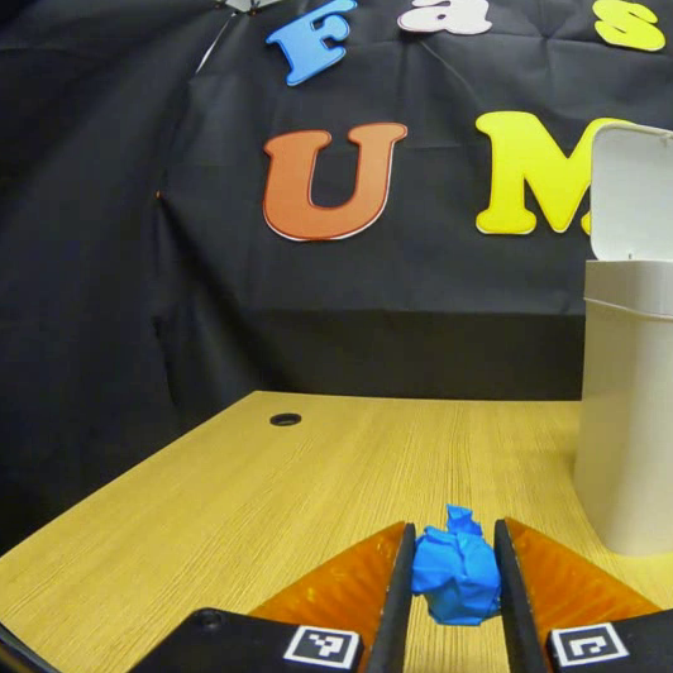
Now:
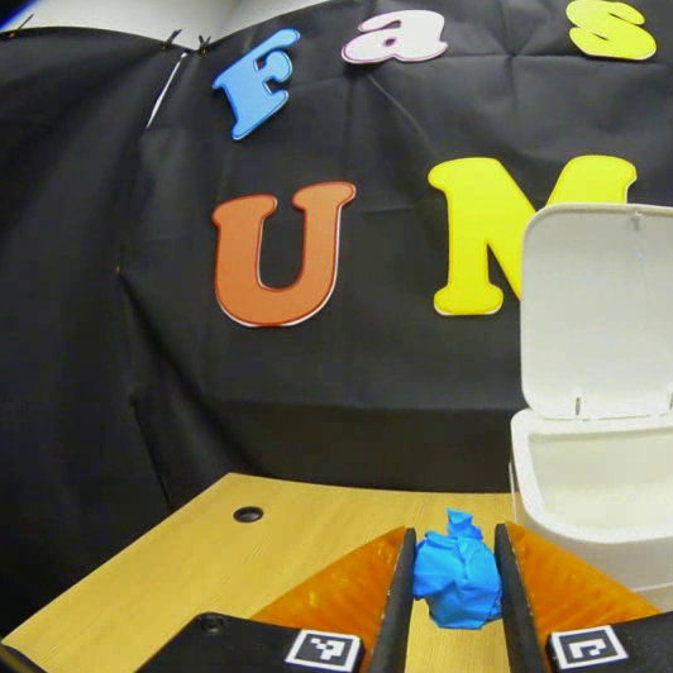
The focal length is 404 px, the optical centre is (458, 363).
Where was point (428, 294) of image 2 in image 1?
[470, 215]
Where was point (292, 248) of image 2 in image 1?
[345, 174]
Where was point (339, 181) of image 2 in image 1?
[393, 122]
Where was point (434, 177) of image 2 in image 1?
[480, 123]
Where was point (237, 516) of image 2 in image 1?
[273, 421]
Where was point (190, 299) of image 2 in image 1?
[235, 217]
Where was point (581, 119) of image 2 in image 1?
[602, 91]
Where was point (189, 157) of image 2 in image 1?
[239, 99]
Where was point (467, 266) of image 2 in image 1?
[506, 194]
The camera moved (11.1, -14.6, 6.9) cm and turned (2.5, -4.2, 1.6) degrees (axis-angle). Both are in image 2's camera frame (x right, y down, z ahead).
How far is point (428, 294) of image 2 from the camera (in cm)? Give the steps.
Same point in image 1: (470, 215)
Lens distortion: too large to triangulate
Depth ≈ 61.5 cm
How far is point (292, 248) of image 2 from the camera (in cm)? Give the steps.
Same point in image 1: (345, 174)
Lens distortion: too large to triangulate
Depth ≈ 62.3 cm
